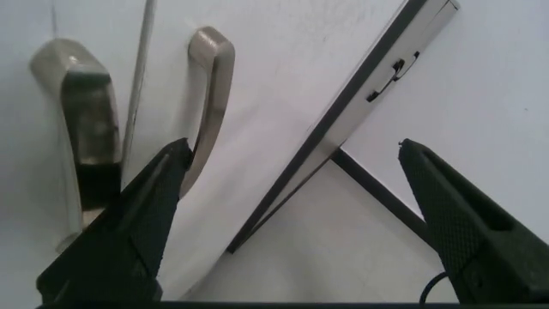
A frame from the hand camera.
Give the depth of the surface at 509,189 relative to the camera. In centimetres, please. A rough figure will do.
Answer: 92
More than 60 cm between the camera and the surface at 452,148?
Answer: Yes
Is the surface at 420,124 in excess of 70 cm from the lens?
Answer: Yes
